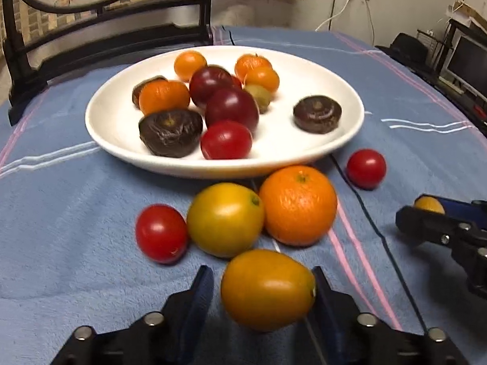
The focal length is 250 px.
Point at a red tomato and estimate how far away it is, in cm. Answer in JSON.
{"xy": [160, 228], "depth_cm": 11.5}
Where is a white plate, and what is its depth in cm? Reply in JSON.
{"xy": [280, 144], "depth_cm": 18.9}
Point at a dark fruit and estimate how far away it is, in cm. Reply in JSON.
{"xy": [318, 114], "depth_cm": 19.0}
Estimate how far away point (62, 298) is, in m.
0.102
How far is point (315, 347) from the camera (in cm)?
10.7
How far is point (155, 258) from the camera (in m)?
0.116
